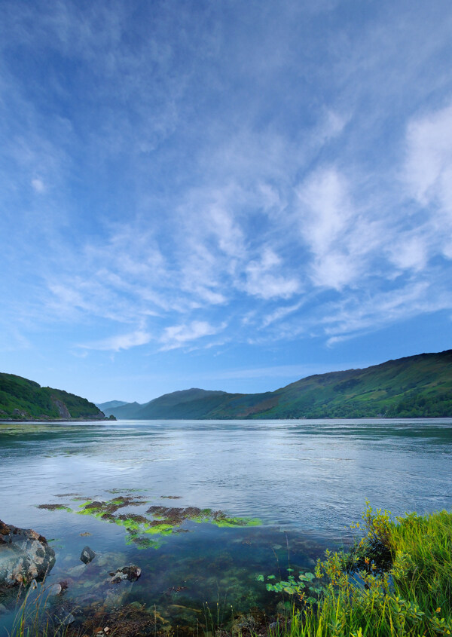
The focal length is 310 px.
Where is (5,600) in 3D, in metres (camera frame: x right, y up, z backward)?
(-6.32, -8.08, -8.97)

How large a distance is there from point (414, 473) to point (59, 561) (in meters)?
28.5

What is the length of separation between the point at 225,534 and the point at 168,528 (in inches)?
117

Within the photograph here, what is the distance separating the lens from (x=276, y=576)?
1046 centimetres

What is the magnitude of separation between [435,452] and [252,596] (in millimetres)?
43087

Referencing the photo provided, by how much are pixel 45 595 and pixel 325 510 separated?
47.0 feet

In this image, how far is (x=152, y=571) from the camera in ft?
36.0

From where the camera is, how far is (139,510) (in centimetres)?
1834

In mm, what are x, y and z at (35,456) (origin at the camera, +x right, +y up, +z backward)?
(-24898, -18045, -40938)

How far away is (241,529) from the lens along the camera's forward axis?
15.3 meters

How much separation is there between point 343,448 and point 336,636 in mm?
52152

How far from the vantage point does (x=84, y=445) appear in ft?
188

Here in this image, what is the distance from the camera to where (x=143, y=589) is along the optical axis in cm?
969

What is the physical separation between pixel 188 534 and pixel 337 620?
10.7 meters

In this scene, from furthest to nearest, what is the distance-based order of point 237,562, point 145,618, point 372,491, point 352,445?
point 352,445 > point 372,491 > point 237,562 > point 145,618

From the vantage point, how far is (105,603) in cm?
880

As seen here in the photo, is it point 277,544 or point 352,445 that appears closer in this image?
point 277,544

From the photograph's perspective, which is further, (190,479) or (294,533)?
(190,479)

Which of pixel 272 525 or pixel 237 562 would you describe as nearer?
pixel 237 562

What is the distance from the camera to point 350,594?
8.78 m

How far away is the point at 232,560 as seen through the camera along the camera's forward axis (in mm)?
11891

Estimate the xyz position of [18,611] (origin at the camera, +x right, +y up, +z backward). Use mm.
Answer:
(-5630, -7950, -8484)

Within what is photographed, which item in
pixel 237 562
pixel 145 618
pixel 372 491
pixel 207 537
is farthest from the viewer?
pixel 372 491
